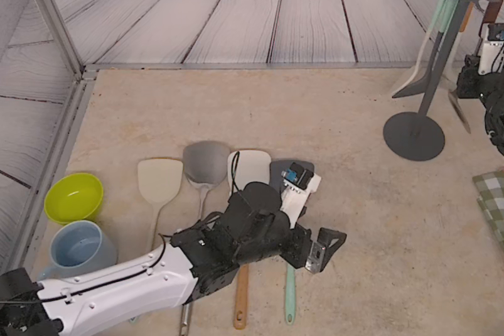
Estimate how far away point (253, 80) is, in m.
1.213
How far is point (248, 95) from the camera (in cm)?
117.1
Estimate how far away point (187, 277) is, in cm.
56.4
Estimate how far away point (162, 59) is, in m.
1.266
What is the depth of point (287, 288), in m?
0.862
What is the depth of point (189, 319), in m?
0.826
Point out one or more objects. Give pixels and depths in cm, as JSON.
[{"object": "lime green bowl", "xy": [74, 196], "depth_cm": 97.8}]
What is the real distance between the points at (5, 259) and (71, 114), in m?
0.360
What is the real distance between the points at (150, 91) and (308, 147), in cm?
42.7
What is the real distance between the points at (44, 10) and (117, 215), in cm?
50.8
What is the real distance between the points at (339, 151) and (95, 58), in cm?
69.1
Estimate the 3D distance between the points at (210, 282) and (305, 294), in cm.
32.5
